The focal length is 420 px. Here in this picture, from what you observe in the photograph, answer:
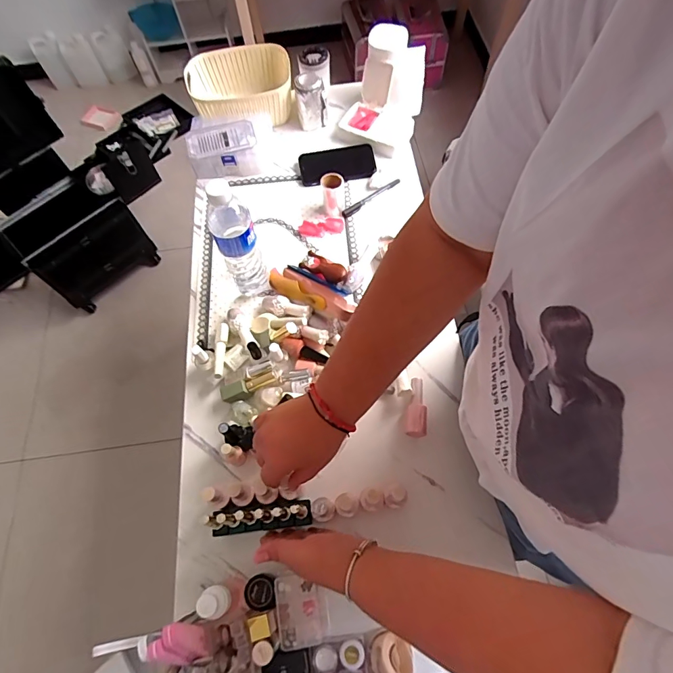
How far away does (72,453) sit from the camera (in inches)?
53.43

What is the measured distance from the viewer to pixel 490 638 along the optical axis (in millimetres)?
327

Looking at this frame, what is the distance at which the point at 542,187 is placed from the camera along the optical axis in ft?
0.87

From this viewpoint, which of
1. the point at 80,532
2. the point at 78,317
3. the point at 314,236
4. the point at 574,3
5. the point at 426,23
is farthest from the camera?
the point at 426,23

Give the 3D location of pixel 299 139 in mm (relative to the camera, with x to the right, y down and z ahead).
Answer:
(-77, -418, 902)

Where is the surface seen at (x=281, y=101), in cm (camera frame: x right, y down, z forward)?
(-11.4, -48.9, 88.2)

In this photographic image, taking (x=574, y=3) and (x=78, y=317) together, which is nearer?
(x=574, y=3)

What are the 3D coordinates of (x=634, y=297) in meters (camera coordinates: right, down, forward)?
(0.146, -0.019, 0.206)

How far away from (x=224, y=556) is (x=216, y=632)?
0.10 metres

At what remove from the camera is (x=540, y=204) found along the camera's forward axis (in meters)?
0.27

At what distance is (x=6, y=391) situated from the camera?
57.29 inches

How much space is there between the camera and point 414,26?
1793mm

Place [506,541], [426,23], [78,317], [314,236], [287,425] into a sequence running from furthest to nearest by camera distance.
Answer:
[426,23], [78,317], [314,236], [506,541], [287,425]

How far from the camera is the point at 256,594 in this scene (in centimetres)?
50.7

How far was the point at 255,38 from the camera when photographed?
2056 mm

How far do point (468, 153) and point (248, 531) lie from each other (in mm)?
499

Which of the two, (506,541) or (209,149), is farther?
(209,149)

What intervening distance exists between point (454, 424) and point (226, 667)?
41.3 cm

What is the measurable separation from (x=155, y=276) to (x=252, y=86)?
0.96m

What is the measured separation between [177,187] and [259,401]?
1.18 meters

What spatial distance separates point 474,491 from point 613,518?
378 mm

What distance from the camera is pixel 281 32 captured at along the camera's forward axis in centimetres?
214.3

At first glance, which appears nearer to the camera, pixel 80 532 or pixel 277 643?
pixel 277 643
